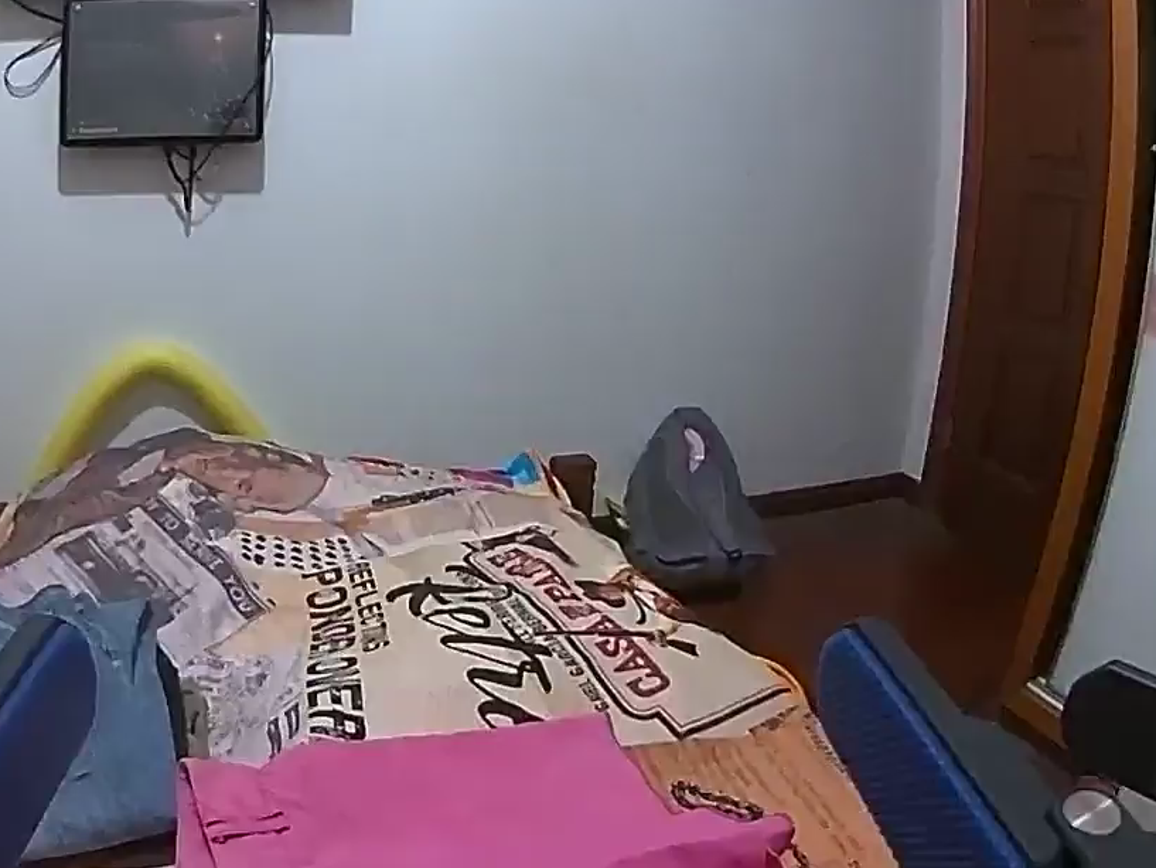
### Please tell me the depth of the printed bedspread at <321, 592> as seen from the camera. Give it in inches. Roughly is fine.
33 in

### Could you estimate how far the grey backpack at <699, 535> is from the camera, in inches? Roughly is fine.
70 in

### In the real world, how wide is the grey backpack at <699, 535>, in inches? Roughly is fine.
11 in

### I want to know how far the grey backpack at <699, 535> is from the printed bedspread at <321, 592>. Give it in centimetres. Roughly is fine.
116 cm

